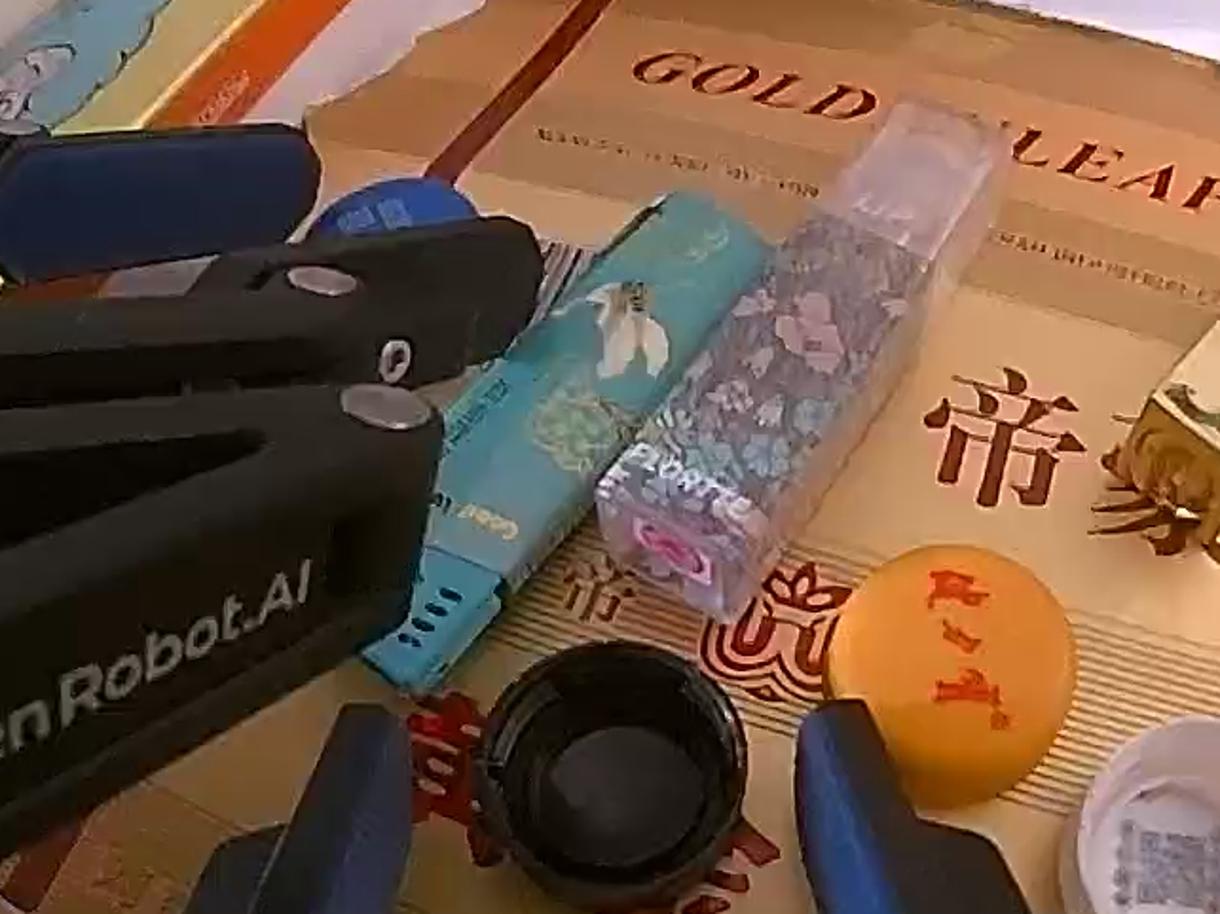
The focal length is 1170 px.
How wide is the black cap at pixel (608, 763), for grasping purposes? Measure in centimetres. Say it as you would aloud.
Three centimetres
What's the depth to the black cap at pixel (608, 763)? Measure in centimetres. Say it as you would aloud.
Thirteen centimetres
distance camera the gold box at pixel (1219, 420)
Measure in centimetres. Say it as you would aloud.
Thirteen centimetres
